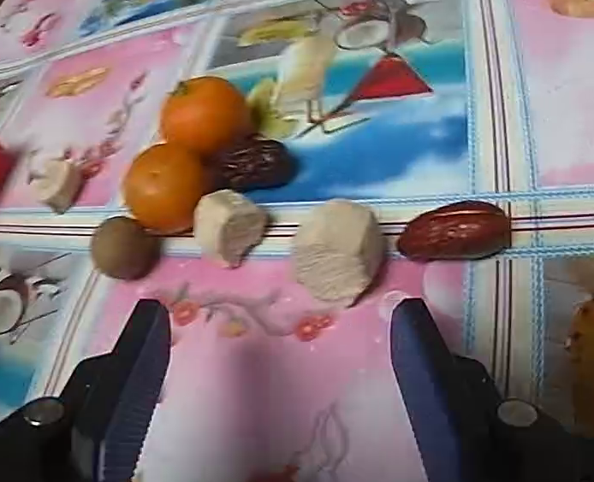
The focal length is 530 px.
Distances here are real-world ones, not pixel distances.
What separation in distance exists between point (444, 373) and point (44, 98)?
0.991 ft

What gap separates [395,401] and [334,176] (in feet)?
0.272

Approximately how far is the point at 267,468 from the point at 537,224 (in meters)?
0.103

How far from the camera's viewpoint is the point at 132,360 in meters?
0.097

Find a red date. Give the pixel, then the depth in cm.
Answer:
(455, 231), 14.0 cm

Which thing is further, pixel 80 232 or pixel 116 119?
pixel 116 119

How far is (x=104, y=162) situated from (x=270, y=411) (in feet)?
0.493

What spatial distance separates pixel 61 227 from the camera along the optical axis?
220 millimetres

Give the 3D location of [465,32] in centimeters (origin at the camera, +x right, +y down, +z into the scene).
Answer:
(7.1, -8.6, 20.0)

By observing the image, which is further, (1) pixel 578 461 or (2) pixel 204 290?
(2) pixel 204 290

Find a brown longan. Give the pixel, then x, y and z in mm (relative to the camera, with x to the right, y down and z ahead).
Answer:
[123, 248], at (-61, 3, 179)

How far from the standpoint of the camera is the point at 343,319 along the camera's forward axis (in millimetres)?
152

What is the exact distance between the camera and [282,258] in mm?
171

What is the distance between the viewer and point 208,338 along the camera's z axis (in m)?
0.163

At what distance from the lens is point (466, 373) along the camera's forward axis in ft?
0.302

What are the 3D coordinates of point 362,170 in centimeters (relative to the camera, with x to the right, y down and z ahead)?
(2.3, -2.4, 18.0)

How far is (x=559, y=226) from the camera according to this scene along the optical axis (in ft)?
0.467

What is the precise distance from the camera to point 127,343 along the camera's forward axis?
0.336 ft

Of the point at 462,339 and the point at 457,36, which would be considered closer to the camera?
the point at 462,339

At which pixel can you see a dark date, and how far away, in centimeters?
[250, 165], 18.3 centimeters
